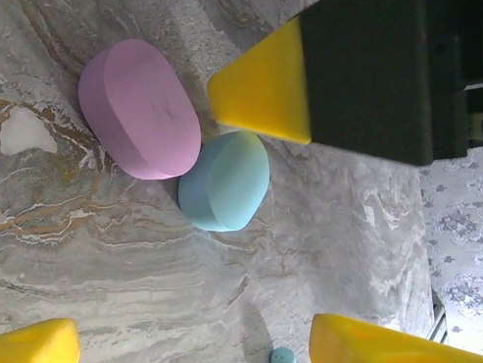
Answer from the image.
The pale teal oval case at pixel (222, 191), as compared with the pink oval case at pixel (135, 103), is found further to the right in the image.
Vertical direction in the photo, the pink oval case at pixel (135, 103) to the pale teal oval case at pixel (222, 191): down.
